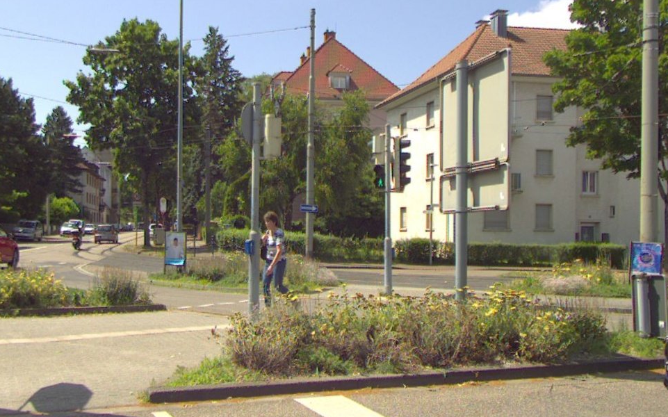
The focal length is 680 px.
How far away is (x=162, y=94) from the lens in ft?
129

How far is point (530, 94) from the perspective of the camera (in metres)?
40.0

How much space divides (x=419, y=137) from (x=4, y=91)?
110ft

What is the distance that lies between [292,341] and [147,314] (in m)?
3.73

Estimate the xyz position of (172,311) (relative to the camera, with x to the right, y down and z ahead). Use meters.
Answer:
(-2.53, 1.55, 10.43)

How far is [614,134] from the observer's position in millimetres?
28743

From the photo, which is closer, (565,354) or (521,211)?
(565,354)

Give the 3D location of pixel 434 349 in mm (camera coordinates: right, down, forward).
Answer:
(1030, 1434, 7405)

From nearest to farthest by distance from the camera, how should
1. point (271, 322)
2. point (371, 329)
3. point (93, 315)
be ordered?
1. point (271, 322)
2. point (371, 329)
3. point (93, 315)

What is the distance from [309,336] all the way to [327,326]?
0.72 feet

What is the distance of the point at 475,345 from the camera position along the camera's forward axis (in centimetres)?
776

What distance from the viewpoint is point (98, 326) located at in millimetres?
8564

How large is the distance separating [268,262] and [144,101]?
3160 cm

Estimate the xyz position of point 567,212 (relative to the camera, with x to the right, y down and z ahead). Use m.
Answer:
(12.78, 0.25, 40.47)

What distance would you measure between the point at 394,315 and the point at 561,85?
22517 mm

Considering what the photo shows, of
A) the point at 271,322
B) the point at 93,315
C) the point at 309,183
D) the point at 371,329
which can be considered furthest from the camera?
the point at 309,183

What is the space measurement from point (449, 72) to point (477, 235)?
1203 inches

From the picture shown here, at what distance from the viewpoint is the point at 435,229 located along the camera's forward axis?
39.9m

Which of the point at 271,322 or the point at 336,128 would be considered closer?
the point at 271,322

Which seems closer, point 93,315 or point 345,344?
point 345,344

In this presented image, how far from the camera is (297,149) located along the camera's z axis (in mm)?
35151

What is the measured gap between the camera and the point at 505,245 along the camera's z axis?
35.3m

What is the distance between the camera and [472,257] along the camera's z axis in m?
34.3
